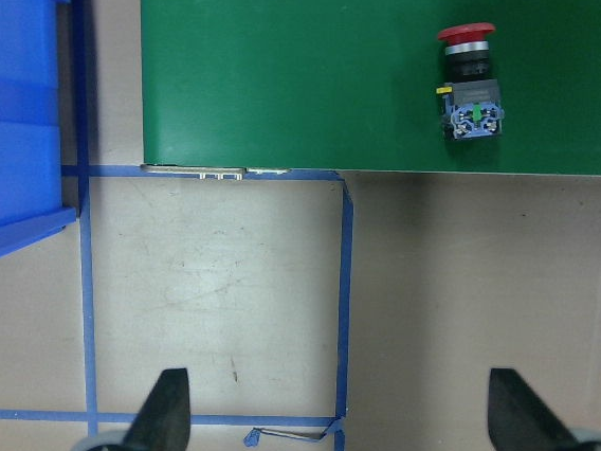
[request] The red-capped button sits on which side of the fingers, left or right?
[reply] right
[request] How much reach is still needed along the approach axis to get level with the red-capped button in cm? Leave out the unit.
[reply] 20.3
[request] Where does the red-capped button lie vertically with respect to the gripper's line of approach, according to the wrist camera in cm? Leave out the unit. Positive means down.
[reply] -15.4
